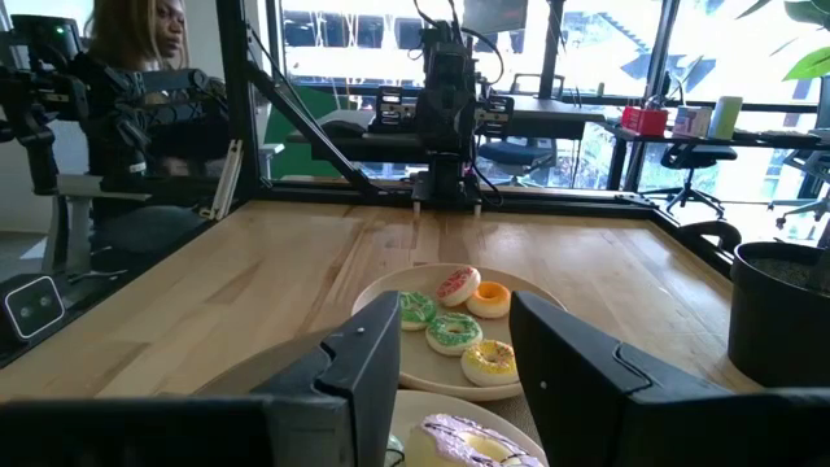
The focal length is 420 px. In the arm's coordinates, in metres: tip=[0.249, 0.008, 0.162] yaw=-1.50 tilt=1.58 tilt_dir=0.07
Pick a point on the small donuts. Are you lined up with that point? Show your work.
Small donuts: pixel (454, 331)
Where the gripper would land if it went straight down: below the picture
Gap right in the picture ≈ 0.026 m
Gap up in the picture ≈ 0.224 m
Picture right, in the arm's axes = (cos(yaw), sin(yaw)) = (cos(-1.50), sin(-1.50)) = (0.071, -0.997)
Picture up, in the arm's axes = (-sin(yaw), cos(yaw)) = (0.997, 0.071)
Move = gap right × picture right + gap up × picture up = 0.026 × (0.071, -0.997) + 0.224 × (0.997, 0.071) = (0.225, -0.010) m
Goal = tip + move = (0.249, 0.008) + (0.225, -0.010) = (0.474, -0.002) m
Length of the move = √(0.225² + (-0.010)²) = 0.225 m
Lined up (within 0.02 m)? 0.225 ≥ 0.02, so no
